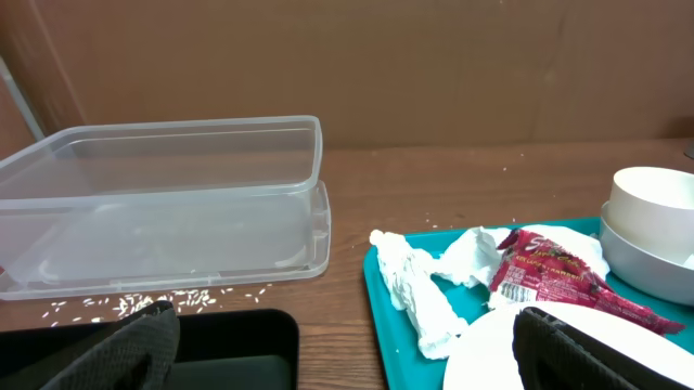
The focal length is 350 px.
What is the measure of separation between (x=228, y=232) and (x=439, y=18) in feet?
1.39

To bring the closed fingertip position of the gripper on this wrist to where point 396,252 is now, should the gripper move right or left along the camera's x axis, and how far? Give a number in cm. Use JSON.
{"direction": "right", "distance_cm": 4.7}

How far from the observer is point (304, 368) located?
0.26 meters

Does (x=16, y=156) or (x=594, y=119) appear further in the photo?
(x=594, y=119)

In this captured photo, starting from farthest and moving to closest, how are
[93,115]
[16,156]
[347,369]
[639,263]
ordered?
[93,115], [16,156], [639,263], [347,369]

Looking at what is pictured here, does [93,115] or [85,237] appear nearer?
[85,237]

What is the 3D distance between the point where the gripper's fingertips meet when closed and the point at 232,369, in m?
0.21

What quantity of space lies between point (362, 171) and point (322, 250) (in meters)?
0.20

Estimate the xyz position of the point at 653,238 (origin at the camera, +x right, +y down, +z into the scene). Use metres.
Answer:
(0.247, 0.034, 0.281)

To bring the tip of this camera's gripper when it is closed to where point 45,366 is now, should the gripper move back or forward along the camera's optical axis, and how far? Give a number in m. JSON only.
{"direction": "back", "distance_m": 0.036}

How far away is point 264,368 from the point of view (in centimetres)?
25.9

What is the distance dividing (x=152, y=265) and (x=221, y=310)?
8.1 cm

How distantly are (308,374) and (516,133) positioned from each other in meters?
0.53

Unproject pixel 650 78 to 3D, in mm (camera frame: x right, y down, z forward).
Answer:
(491, -192, 567)

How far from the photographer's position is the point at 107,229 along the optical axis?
11.81 inches

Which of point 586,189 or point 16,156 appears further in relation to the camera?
point 586,189

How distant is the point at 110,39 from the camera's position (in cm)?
51.5

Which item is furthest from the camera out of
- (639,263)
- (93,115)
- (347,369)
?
(93,115)

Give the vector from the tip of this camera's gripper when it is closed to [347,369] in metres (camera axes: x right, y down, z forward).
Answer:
(0.001, 0.095, 0.165)

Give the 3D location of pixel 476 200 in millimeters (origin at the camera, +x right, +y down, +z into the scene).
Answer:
(166, 6, 456)

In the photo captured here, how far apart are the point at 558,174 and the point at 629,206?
0.23m

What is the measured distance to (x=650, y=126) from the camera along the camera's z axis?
0.61 m

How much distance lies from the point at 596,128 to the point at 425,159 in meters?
0.32

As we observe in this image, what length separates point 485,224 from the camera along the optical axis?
1.347 ft

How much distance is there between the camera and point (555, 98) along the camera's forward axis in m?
0.58

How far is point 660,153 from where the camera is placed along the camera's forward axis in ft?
1.83

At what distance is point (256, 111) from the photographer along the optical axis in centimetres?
57.8
